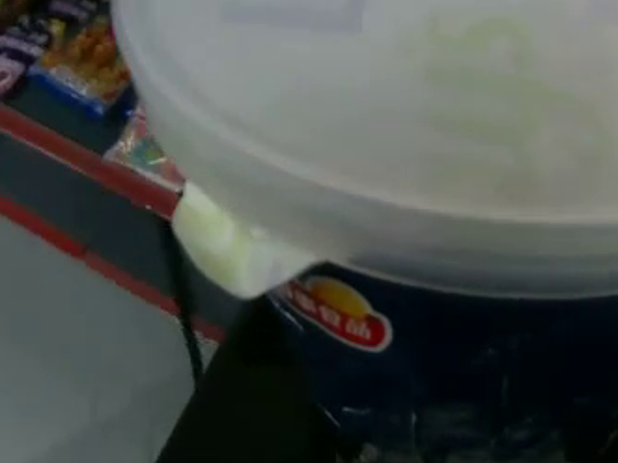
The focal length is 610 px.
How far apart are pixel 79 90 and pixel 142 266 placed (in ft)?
1.437

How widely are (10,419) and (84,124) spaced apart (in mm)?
677

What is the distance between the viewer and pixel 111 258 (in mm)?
1303

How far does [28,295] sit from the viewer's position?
140.9 centimetres

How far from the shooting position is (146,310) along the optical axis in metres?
1.343

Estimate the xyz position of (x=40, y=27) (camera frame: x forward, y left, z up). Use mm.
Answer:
(1043, 425, 329)

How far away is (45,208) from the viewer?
4.545 ft

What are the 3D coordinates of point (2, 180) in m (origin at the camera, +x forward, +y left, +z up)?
(1.436, 0.652, 0.114)

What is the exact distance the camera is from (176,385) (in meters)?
1.265

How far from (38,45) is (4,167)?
51.3cm

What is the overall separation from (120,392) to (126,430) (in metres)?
0.074

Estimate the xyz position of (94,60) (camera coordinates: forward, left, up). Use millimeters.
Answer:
(964, 315, 256)

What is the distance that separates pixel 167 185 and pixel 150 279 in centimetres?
44.6

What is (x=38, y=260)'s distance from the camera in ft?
4.736

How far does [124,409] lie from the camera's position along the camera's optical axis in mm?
1265

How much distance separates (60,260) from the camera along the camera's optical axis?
1433 millimetres

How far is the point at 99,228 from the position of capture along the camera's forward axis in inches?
52.68
